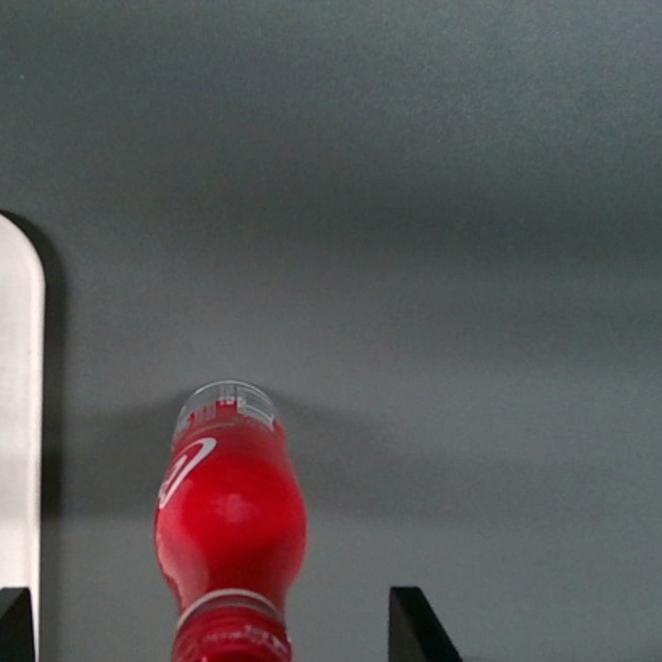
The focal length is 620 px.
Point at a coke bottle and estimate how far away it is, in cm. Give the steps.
Pixel: (227, 548)
Edges: (158, 562), (303, 562)
Size in pixels = 303 − 158 = 145 px
Real size ≈ 4.4 cm
Distance = focal length × real size / size in pixels = 620 × 4.4 / 145 = 18.8 cm
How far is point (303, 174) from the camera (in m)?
0.279
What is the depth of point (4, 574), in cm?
31.9
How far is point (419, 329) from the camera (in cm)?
30.0
